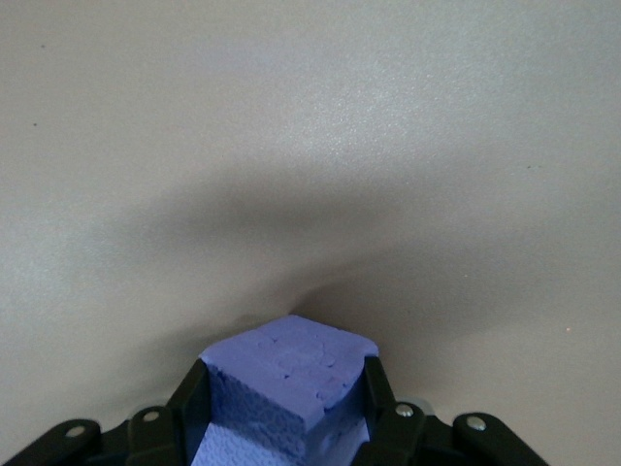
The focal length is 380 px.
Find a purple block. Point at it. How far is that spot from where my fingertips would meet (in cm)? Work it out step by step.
Where the fingertips would meet: pixel (288, 371), depth: about 16.4 cm
Purple block: pixel (285, 378), depth: about 13.8 cm
Forward = object depth - fingertip depth = 13.8 - 16.4 = -2.6 cm
Right of the fingertips: about 0.1 cm
Down from the fingertips: about -0.7 cm
Distance = sqrt(forward^2 + right^2 + down^2) = sqrt((-2.6)^2 + 0.1^2 + (-0.7)^2) = 2.7 cm
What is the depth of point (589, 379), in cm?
18.8
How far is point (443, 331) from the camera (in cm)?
18.8
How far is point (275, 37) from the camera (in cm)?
16.8
